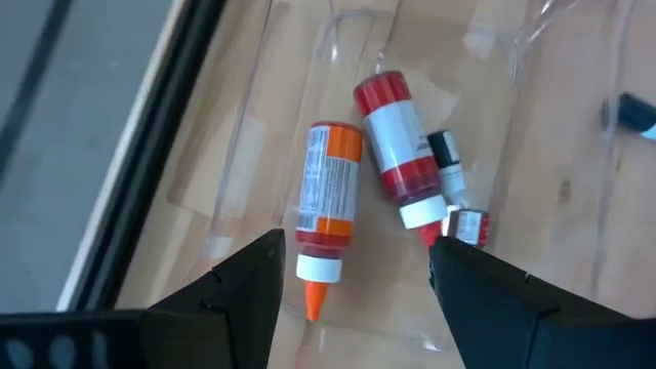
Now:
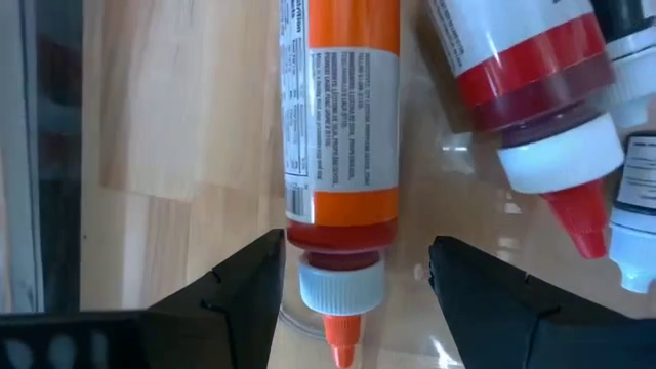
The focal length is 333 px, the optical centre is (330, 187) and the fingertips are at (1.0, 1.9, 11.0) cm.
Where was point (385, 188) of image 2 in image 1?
[350, 220]
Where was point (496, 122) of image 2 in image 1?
[398, 193]
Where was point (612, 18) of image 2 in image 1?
[441, 159]
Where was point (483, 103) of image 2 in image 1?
[392, 184]
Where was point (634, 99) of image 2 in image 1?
[453, 193]
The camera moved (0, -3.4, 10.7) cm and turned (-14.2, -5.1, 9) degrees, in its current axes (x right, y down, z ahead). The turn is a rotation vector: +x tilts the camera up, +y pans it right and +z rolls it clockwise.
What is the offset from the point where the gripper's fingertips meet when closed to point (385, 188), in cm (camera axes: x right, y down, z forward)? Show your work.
Match in image 1: (350, 220)
Lens distortion: small
Corrected for the turn = (350, 220) rotated by (14.2, 5.1, -9) degrees = (379, 131)
Parallax in y = 131 - 188 = -57 px
Pixels from centre = 131 - 187 = -56 px
Depth = (focal length * move down - pixels from centre * move ahead) / parallax = (333 * (-3.4) - (-56) * 10.7) / (-57) = (-1132.2 - (-599.2)) / (-57) = -533 / (-57) = 9.4 cm
Right of the camera = (x - centre x) * depth / focal length = (385 - 330) * 9.4 / 333 = 1.6 cm
Down from the camera = (y - centre y) * depth / focal length = (188 - 187) * 9.4 / 333 = 0.0 cm
Offset = (right, down, depth) - fingertips = (1.6, 0.0, 9.4) - (1.0, 1.9, 11.0) = (0.6, -1.9, -1.6) cm
If I closed now, would that point be between the fingertips? no
